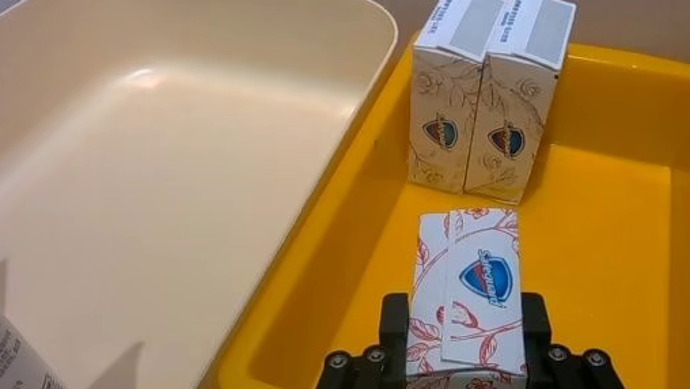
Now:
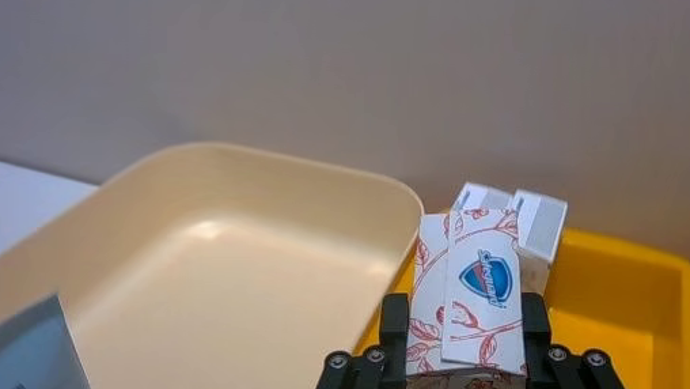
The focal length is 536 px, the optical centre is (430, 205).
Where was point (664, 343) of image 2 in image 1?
[685, 177]
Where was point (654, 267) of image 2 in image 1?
[678, 83]
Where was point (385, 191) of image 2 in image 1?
[348, 11]
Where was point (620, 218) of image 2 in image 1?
[638, 25]
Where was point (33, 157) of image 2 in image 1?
out of view
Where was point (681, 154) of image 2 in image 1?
out of view
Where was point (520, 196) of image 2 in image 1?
out of view
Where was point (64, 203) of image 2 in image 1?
out of view
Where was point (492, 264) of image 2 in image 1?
moved
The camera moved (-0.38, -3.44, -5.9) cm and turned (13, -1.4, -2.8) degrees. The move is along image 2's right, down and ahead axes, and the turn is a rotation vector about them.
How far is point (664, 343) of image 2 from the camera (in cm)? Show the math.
In image 1: (685, 177)
Lens distortion: small
With the camera's turn undone = (685, 177) rotated by (-13, 1.4, 2.8) degrees = (704, 313)
Parallax in x = 704 - 664 = 40 px
Pixels from centre = 704 - 430 = 274 px
Depth = (focal length × move right - pixels from centre × move ahead) / parallax = (536 × (-0.38) - 274 × (-5.9)) / 40 = (-203.68 - (-1616.6)) / 40 = 1412.92 / 40 = 35.3 cm
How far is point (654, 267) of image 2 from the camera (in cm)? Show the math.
In image 1: (678, 83)
Lens distortion: small
With the camera's turn undone = (678, 83) rotated by (-13, 1.4, 2.8) degrees = (691, 218)
Parallax in y = 218 - 267 = -49 px
Pixels from centre = 218 - 205 = 13 px
Depth = (focal length × move down - pixels from centre × move ahead) / parallax = (536 × (-3.44) - 13 × (-5.9)) / (-49) = (-1843.84 - (-76.7)) / (-49) = -1767.14 / (-49) = 36.1 cm
